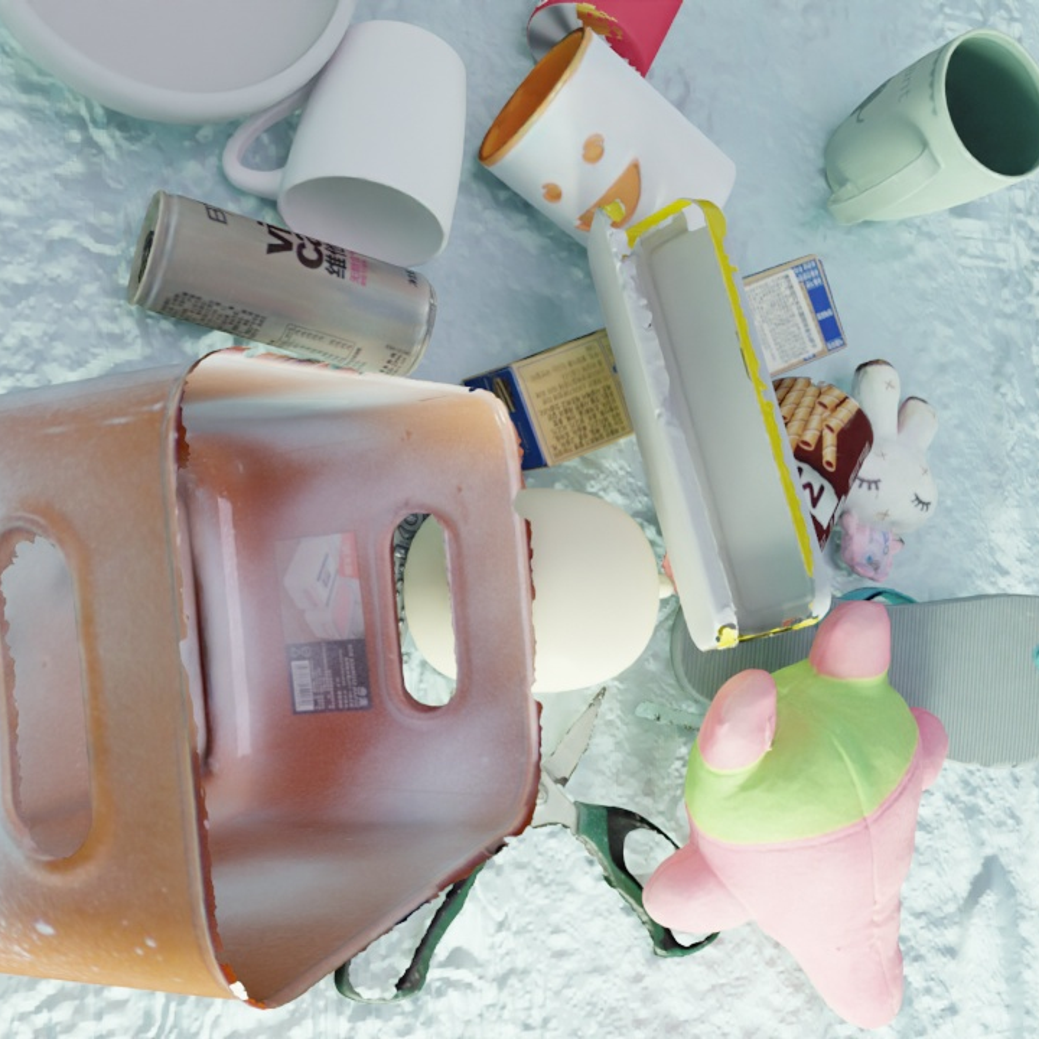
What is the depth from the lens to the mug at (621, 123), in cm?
67.3
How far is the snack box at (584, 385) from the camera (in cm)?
69.0
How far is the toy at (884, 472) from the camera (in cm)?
75.3
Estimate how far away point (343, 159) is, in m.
0.588
